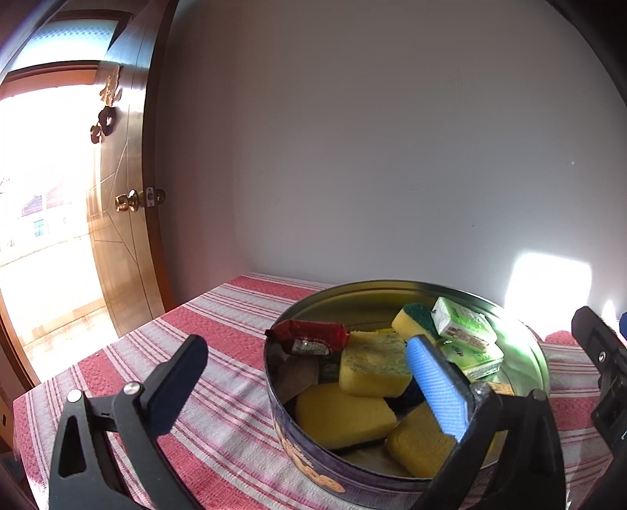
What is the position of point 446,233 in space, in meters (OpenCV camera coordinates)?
(0.239, -0.060, 0.360)

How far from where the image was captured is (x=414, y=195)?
1.207 feet

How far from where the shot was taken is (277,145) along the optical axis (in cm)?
45.3

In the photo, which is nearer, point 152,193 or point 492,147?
point 492,147

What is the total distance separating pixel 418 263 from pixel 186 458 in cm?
43.2

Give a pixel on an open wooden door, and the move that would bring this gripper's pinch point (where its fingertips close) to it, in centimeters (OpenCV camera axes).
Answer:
(122,220), offset (-61.5, -19.4, 48.3)

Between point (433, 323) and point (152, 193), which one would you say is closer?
point (433, 323)

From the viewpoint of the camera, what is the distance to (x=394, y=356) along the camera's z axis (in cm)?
17.6

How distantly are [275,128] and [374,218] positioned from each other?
279mm

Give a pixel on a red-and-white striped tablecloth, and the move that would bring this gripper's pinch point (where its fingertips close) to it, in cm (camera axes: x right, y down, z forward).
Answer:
(220, 326), offset (-12.9, 5.1, 20.3)

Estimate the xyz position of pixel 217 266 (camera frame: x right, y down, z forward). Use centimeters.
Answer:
(-25.2, -0.5, 64.6)

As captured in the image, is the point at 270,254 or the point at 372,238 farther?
the point at 270,254

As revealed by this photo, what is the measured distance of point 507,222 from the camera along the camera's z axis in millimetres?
296

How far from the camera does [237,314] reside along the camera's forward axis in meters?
0.367

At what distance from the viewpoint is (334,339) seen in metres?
0.189

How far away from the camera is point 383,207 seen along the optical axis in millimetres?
400

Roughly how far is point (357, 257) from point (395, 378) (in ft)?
1.036

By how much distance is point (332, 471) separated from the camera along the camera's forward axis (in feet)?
0.300

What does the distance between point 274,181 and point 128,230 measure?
0.517 metres

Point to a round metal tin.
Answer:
(521,341)

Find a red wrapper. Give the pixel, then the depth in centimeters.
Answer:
[310, 337], 18.7 centimeters
